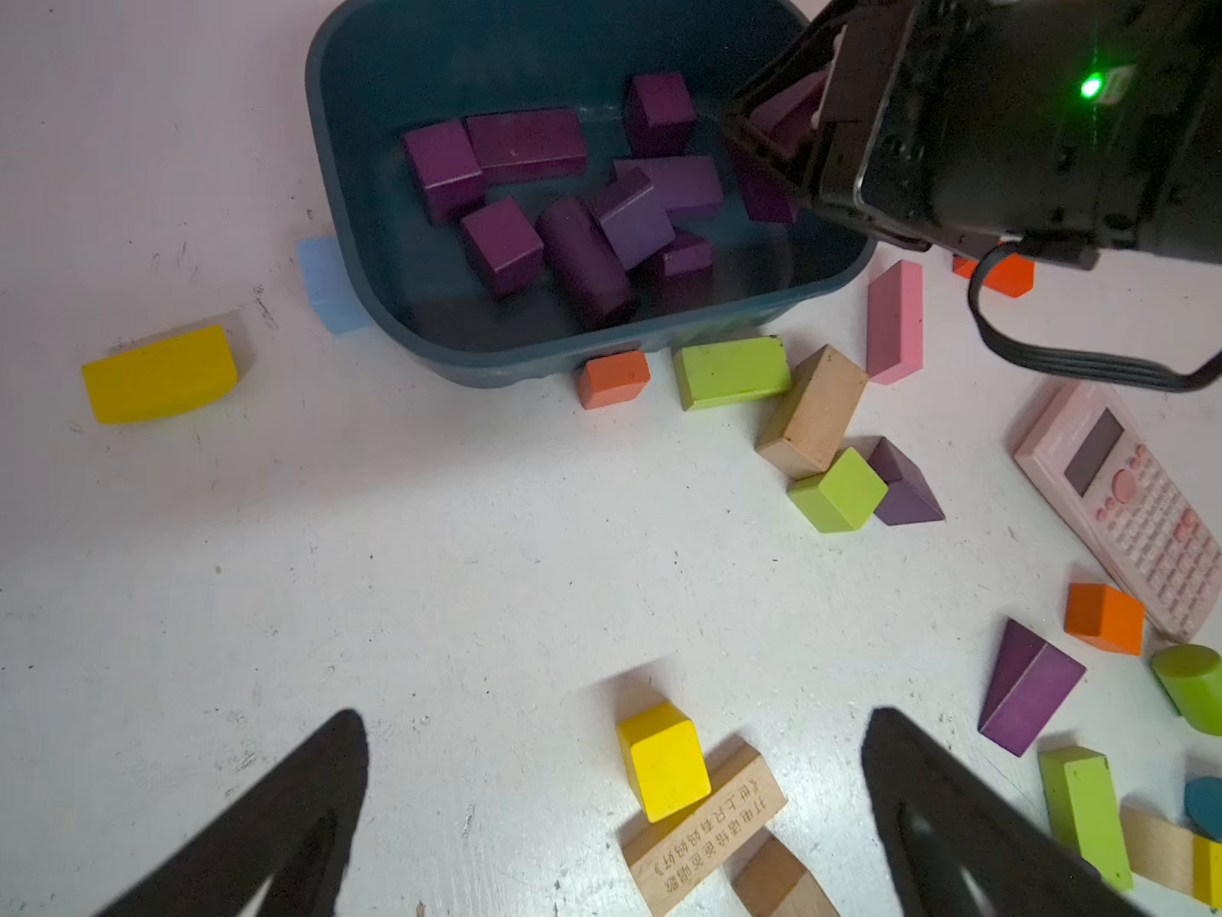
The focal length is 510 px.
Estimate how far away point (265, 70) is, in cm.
26.2
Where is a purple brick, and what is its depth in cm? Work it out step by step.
Position in the image: (441, 154)
Edge pixels: (417, 181), (477, 160)
Apparent span = √((477 − 417)² + (181 − 160)²) = 64 px
Physical span ≈ 2.9 cm
Depth = focal length × physical span ÷ apparent span = 510 × 2.9 ÷ 64 = 23.1 cm
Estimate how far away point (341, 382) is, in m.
0.241
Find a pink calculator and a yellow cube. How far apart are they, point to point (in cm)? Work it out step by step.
Pink calculator: pixel (1087, 460), depth ≈ 30.6 cm
Yellow cube: pixel (660, 750), depth ≈ 21.3 cm
Gap across the image ≈ 28.7 cm
Depth gap = 30.6 − 21.3 = 9.3 cm
Total distance = √(gap across the image² + depth gap²) = √(28.7² + 9.3²) = 30.2 cm
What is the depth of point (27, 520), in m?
0.206
